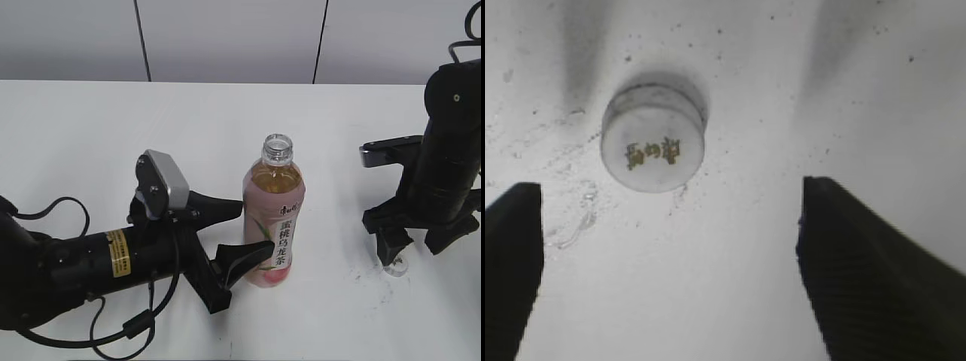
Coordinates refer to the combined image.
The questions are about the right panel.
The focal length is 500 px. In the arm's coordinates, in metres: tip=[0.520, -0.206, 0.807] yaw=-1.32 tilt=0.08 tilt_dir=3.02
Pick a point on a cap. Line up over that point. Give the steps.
Cap: at (654, 149)
Spot straight below the gripper: (675, 172)
Gap right in the picture ~ -0.006 m
Gap up in the picture ~ 0.007 m
Picture right, in the arm's axes = (cos(yaw), sin(yaw)) = (cos(-1.32), sin(-1.32)) = (0.248, -0.969)
Picture up, in the arm's axes = (-sin(yaw), cos(yaw)) = (0.969, 0.248)
Move = gap right * picture right + gap up * picture up = -0.006 * (0.248, -0.969) + 0.007 * (0.969, 0.248) = (0.005, 0.008) m
Target = tip + move = (0.520, -0.206) + (0.005, 0.008) = (0.525, -0.198) m
Distance to move = sqrt(0.005**2 + 0.008**2) = 0.009 m
Lined up before the move (within 0.02 m)? 0.009 < 0.02, so yes
